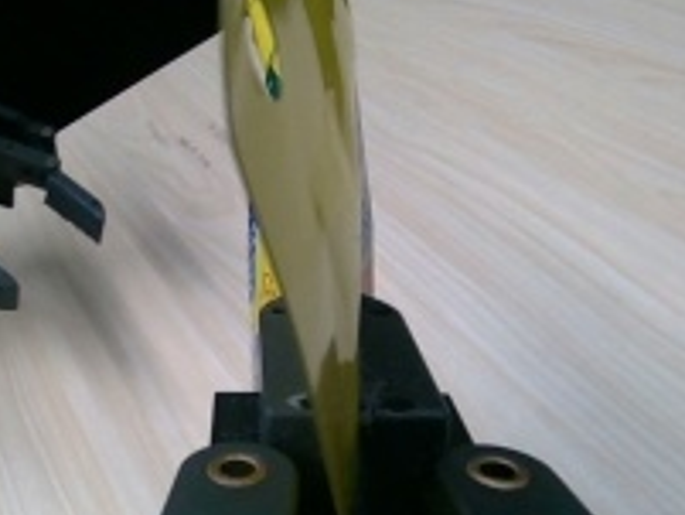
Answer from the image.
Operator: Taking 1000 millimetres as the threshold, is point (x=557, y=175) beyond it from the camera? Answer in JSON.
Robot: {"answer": false}
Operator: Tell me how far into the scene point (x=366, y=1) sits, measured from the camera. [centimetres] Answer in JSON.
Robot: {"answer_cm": 61.3}
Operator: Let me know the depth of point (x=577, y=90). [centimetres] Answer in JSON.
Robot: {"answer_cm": 47.2}
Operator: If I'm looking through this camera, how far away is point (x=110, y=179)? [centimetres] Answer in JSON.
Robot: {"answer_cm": 53.7}
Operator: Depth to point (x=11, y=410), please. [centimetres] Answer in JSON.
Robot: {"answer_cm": 40.4}
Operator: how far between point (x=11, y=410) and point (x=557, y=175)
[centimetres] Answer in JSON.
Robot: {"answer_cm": 33.5}
